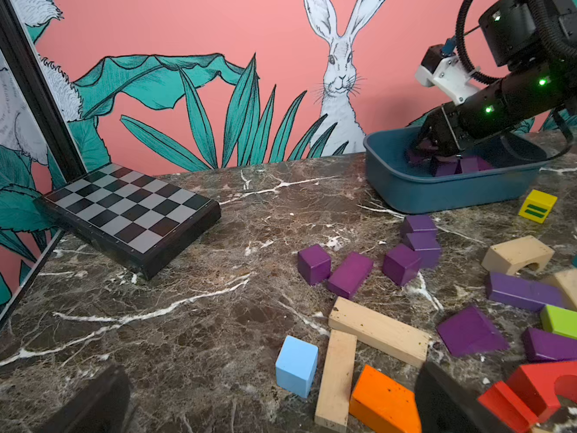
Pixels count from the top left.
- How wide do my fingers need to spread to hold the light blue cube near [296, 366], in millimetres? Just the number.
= 32
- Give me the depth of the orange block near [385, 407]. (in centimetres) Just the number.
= 21.5
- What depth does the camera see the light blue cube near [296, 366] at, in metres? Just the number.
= 0.241
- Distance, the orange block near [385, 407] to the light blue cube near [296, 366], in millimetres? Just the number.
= 70
